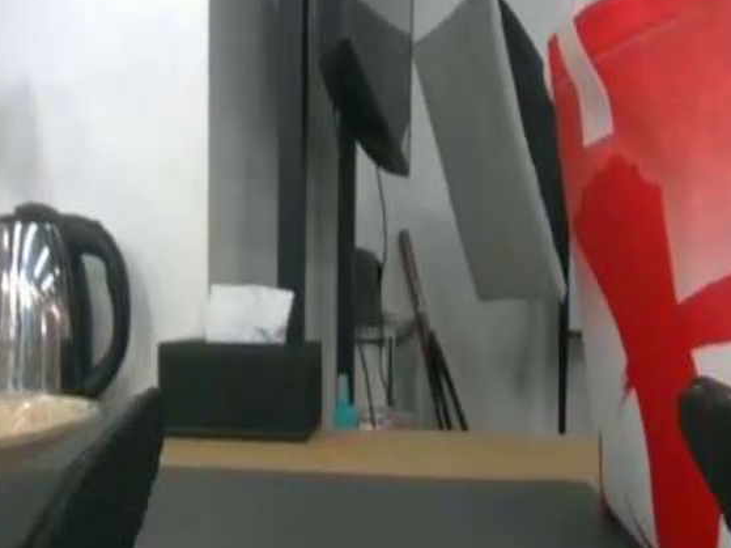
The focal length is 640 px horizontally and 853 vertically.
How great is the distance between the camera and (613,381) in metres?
0.379

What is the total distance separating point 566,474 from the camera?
2.251 ft

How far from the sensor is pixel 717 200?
31.0 cm

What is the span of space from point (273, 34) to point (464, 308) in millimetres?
2780

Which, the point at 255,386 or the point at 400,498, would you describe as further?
the point at 255,386

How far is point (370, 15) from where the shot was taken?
1018mm

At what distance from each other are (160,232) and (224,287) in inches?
5.31

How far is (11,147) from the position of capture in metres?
0.998

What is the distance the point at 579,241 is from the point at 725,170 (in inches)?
4.19

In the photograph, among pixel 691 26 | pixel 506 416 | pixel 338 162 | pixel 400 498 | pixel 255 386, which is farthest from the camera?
pixel 506 416

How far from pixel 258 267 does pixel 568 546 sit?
746 mm

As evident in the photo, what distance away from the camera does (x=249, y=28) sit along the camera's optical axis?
1091 millimetres

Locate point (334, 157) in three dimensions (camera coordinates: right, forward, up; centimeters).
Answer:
(-6.1, 137.3, 18.1)

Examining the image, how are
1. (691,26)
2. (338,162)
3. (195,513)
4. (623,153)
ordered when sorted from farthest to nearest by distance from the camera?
(338,162) > (195,513) > (623,153) > (691,26)

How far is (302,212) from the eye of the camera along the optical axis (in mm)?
1061

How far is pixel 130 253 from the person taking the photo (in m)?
0.970

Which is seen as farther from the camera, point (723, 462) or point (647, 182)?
point (647, 182)

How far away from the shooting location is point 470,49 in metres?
1.787

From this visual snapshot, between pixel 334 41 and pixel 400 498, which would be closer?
pixel 400 498

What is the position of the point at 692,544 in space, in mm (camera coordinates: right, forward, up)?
(173, 326, -107)

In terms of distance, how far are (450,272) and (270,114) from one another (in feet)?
8.751

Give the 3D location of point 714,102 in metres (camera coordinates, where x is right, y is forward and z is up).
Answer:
(0.172, 0.314, 0.062)

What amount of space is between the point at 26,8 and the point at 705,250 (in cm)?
100.4
